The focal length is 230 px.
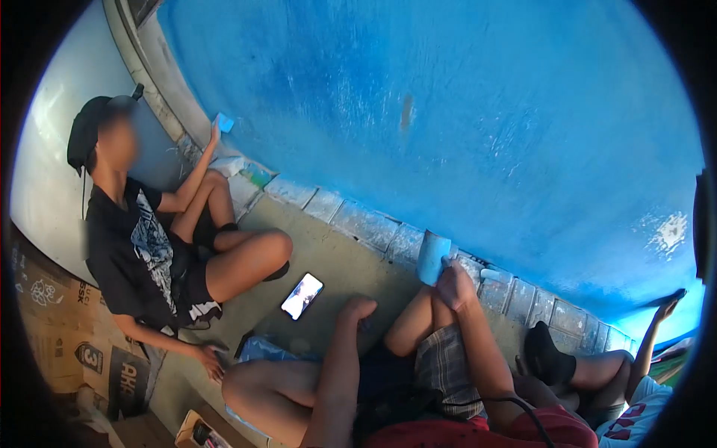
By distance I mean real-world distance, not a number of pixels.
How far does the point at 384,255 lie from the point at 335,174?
0.30m

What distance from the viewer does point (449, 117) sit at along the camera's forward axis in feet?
1.16

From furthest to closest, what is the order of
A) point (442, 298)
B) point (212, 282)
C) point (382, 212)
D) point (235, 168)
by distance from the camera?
point (235, 168) → point (382, 212) → point (212, 282) → point (442, 298)

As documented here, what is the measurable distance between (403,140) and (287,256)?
403 millimetres

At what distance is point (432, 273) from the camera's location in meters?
0.49

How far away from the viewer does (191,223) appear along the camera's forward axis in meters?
0.67

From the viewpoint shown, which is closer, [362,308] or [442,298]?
[442,298]

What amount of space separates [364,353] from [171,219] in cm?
86.1

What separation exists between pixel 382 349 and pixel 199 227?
0.77 meters

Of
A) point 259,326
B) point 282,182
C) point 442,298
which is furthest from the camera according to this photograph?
point 282,182

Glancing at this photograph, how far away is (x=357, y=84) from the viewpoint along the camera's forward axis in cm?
39.4

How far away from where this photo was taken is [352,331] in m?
0.49

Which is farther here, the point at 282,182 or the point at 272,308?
the point at 282,182

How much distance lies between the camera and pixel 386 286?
0.65 metres

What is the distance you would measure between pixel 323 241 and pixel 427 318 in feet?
1.31

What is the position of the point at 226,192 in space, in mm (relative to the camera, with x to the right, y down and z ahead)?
(-522, -136, 770)

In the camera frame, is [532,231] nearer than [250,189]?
Yes

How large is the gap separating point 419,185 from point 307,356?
510mm

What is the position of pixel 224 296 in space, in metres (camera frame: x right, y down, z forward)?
(-0.392, 0.198, 0.554)

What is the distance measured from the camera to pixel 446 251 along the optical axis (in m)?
0.49

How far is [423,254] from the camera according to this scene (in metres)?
0.51

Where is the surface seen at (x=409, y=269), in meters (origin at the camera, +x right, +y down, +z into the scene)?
(0.148, 0.126, 0.679)

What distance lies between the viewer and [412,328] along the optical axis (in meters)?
0.50
